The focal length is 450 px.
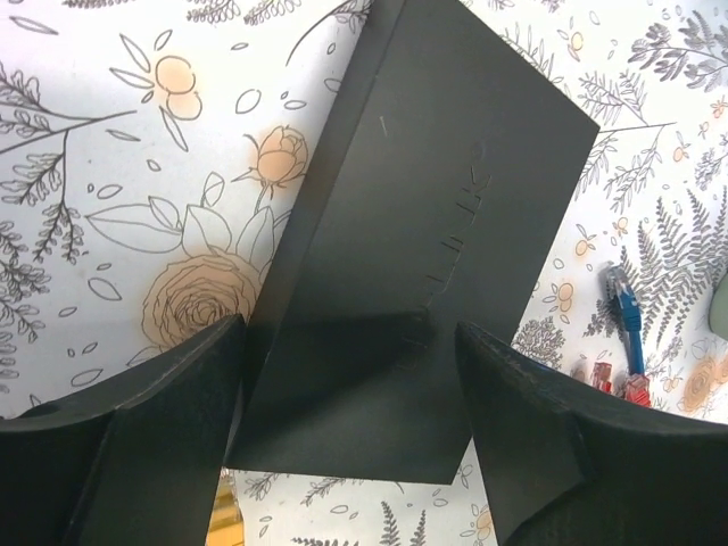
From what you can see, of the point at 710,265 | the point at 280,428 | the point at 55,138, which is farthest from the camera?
the point at 710,265

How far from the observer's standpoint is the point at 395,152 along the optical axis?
13.7 cm

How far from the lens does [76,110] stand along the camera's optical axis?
117mm

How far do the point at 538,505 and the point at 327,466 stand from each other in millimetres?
83

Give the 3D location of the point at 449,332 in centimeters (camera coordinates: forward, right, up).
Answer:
(16.3, 3.5, -2.0)

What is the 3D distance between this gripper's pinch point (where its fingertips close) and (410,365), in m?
0.03

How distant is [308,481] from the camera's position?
0.18 m

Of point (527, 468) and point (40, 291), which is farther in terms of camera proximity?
point (40, 291)

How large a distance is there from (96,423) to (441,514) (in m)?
0.21

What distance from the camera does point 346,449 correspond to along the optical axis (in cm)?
15.4

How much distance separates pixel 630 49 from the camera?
21.1 cm

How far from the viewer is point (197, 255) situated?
0.460 ft

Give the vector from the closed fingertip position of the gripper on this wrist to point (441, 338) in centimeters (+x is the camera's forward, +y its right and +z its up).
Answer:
(1.2, 3.3, -0.4)

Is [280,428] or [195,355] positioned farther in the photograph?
[280,428]

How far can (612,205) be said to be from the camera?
9.14 inches

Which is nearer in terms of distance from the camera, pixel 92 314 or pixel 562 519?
pixel 562 519

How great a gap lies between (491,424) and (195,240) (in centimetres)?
10.1

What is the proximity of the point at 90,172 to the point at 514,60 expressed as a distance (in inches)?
5.38

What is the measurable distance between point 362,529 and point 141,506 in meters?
0.15

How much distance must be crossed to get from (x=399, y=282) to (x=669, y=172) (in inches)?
7.96

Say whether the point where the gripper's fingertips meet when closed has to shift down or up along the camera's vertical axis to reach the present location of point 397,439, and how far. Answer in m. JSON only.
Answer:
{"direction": "down", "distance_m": 0.042}

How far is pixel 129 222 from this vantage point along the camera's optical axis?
5.08 inches

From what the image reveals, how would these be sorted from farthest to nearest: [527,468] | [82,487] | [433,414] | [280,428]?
[433,414] → [280,428] → [527,468] → [82,487]

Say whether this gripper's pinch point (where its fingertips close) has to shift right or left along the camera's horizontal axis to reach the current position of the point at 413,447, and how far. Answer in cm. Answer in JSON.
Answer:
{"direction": "right", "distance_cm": 2.3}

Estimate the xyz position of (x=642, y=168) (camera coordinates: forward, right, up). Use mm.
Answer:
(237, 154, 58)

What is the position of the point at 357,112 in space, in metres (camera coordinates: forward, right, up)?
(0.131, 0.001, 0.049)

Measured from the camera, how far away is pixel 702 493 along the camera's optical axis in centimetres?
5.0
